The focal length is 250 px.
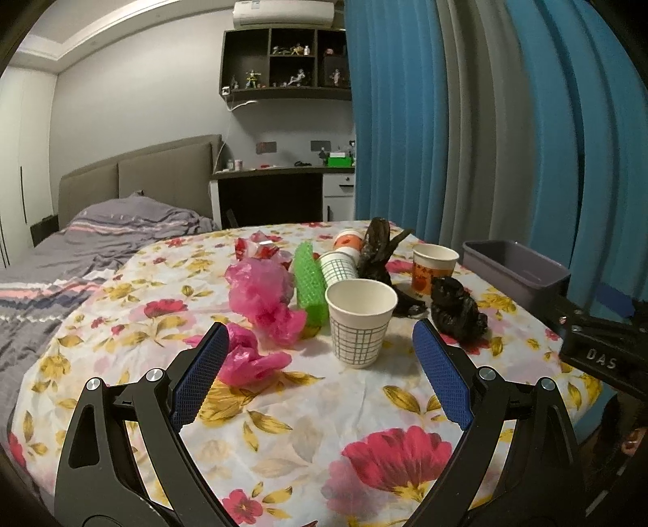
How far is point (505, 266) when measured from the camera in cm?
55.5

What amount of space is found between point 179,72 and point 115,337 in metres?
2.297

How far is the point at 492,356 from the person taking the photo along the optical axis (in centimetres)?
23.7

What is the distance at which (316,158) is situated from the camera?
6.640ft

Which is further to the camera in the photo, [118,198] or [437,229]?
[118,198]

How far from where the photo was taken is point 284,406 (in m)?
0.197

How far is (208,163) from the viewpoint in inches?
63.60

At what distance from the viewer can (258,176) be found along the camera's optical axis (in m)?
1.663

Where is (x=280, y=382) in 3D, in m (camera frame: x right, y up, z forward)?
(-0.041, -0.125, 0.227)

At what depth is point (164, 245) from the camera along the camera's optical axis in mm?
626

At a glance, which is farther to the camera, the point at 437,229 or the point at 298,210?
the point at 298,210

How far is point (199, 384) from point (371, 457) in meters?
0.156

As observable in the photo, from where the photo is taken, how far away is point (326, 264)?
0.362 meters

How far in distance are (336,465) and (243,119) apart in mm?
2190

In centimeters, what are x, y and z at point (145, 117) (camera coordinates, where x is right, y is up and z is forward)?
(-156.0, 124.4, 149.4)

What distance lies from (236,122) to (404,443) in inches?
86.56

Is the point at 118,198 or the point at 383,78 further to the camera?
the point at 118,198
